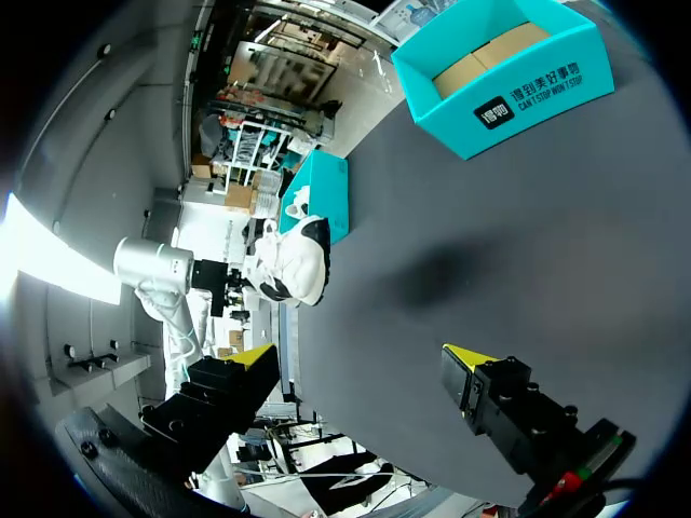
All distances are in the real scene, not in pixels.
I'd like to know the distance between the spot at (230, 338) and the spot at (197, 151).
405 cm.
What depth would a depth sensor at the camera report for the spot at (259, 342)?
198 cm.
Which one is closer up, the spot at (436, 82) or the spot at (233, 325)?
The spot at (436, 82).
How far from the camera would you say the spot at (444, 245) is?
40 cm.
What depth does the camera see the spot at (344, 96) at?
292 cm.
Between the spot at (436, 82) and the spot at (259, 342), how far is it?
231 cm.
